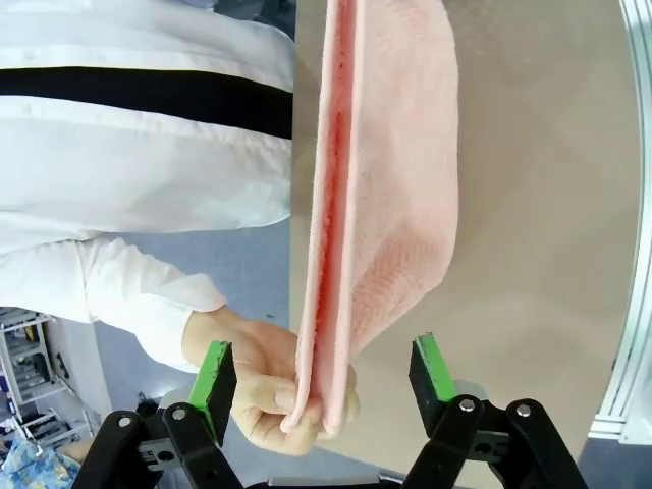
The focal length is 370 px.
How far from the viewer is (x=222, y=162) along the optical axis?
1.790 feet

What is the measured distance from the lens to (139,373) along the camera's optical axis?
8.677 ft

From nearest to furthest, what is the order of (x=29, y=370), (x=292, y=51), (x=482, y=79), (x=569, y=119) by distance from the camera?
(x=569, y=119) → (x=482, y=79) → (x=292, y=51) → (x=29, y=370)

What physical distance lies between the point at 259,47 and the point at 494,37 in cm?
39.9

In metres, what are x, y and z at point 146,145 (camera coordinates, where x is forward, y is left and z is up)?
(0.436, 0.236, 0.139)

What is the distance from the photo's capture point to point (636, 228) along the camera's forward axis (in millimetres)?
406

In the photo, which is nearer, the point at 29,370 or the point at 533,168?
the point at 533,168

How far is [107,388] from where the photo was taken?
3.043 meters

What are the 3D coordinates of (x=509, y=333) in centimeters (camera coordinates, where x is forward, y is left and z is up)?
(52.2, -29.0, -13.1)

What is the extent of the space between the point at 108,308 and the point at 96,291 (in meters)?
0.027

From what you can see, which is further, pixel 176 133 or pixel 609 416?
pixel 609 416

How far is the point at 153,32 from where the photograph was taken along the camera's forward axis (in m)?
0.414

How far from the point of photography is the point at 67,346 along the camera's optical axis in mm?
3435

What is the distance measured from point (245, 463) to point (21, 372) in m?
4.246

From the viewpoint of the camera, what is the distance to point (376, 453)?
0.662 metres

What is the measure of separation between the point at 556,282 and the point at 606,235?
10.7 cm

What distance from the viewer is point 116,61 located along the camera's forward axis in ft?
1.234

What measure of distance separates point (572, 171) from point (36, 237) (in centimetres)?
73.4

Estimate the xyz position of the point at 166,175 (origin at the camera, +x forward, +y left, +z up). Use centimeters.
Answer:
(48.1, 22.3, 10.5)

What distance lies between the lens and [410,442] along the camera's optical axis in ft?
2.051

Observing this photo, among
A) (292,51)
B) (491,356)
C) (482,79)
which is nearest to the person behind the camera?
(482,79)

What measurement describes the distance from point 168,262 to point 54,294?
1.948 meters

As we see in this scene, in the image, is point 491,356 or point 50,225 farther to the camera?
point 491,356
